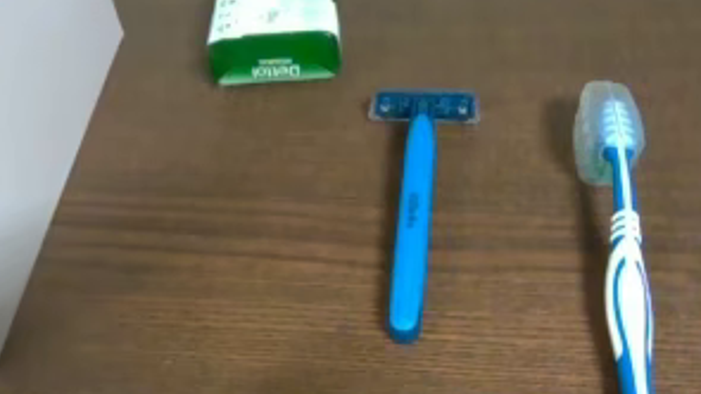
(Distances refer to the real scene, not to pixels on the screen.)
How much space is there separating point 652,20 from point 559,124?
0.275 feet

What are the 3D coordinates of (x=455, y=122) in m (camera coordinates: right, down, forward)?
(0.041, -0.030, 0.321)

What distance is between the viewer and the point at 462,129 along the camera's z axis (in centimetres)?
31.9

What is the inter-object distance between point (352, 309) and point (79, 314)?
9.7 cm

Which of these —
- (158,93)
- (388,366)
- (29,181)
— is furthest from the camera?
(158,93)

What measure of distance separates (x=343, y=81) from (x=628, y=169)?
0.13 meters

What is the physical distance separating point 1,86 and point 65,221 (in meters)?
0.07

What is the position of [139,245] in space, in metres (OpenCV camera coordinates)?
(-0.080, 0.019, 0.285)

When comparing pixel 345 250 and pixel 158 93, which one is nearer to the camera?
pixel 345 250

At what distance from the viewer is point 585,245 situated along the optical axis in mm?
277

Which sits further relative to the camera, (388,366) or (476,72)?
(476,72)

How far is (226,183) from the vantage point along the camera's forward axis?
30.5cm

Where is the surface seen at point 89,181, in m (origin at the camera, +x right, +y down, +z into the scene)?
(-0.109, -0.006, 0.310)

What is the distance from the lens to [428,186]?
0.911 ft

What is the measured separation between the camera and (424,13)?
1.230 ft

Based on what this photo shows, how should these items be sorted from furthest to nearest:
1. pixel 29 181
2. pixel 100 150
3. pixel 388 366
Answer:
pixel 100 150
pixel 29 181
pixel 388 366

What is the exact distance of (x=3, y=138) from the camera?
0.25m

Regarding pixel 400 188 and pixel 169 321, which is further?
pixel 400 188

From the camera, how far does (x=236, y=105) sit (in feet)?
1.10

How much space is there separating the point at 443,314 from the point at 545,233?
5.1cm

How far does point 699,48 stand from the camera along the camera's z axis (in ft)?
1.13

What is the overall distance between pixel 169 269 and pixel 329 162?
7.7 centimetres

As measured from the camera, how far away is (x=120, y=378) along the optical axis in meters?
0.25
